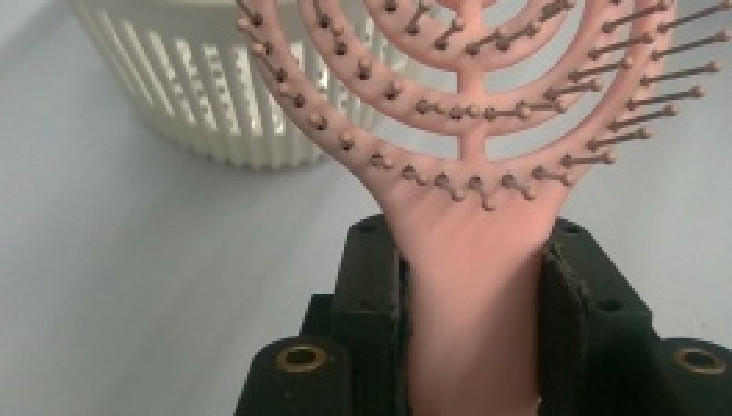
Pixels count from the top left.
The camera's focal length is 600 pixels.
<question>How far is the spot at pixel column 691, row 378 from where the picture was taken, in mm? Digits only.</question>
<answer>63</answer>
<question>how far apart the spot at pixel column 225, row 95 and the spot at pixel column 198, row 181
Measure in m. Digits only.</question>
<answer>0.061</answer>
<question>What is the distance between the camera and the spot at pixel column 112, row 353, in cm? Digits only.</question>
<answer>22.0</answer>
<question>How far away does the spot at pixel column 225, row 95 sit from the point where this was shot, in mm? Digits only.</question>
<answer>200</answer>
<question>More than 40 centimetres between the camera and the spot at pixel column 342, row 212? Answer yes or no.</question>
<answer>no</answer>
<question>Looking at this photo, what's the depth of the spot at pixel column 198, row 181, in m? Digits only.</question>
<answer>0.250</answer>
